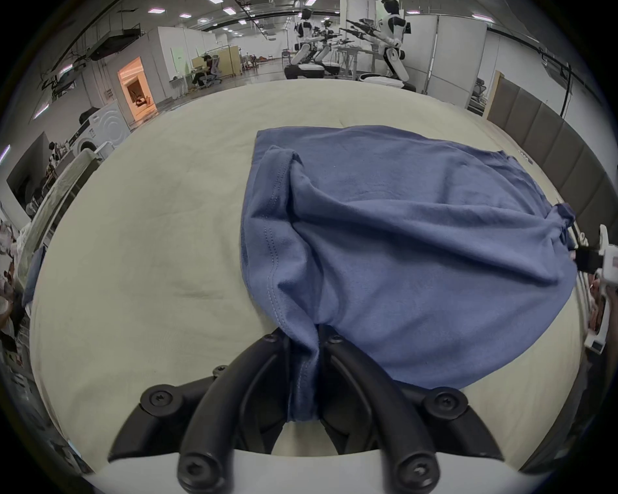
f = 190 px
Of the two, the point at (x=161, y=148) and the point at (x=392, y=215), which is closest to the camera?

the point at (x=392, y=215)

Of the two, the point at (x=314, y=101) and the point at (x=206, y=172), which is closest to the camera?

the point at (x=206, y=172)

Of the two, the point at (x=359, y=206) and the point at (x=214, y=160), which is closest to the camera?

the point at (x=359, y=206)

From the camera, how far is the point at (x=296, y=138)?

22.3 cm

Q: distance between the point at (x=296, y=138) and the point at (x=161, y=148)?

27.9 cm

